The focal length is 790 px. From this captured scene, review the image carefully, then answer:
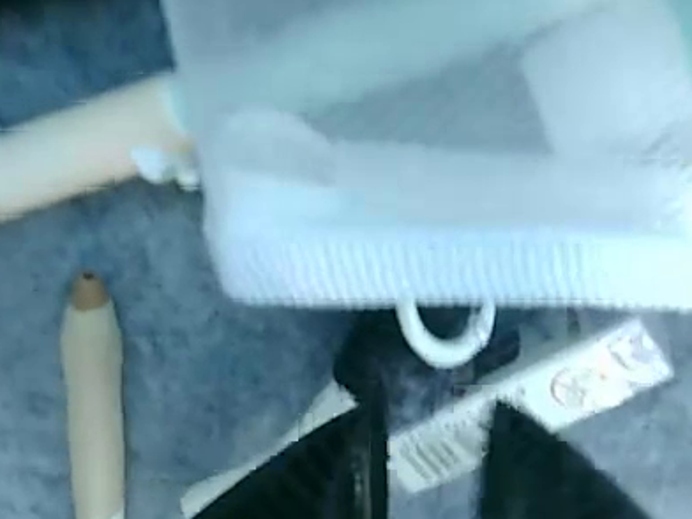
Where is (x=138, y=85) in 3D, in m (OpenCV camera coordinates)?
(-0.031, -0.026, 0.127)

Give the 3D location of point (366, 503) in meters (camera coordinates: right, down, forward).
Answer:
(0.003, 0.035, 0.115)

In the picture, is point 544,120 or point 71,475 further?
point 71,475

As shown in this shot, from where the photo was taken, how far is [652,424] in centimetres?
16.2

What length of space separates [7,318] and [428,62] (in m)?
0.099

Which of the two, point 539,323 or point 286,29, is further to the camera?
point 539,323

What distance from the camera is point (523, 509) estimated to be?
3.98 inches

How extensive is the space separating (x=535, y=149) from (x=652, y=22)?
26mm

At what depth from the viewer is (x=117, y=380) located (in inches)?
6.52

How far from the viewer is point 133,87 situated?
127 mm

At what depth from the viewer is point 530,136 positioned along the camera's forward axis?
0.128 meters

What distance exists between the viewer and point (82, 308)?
15.2cm

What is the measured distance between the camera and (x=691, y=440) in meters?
0.163

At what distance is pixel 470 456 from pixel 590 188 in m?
0.057

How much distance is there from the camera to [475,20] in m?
0.118

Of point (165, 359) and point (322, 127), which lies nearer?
point (322, 127)

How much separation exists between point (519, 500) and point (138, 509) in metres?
0.124
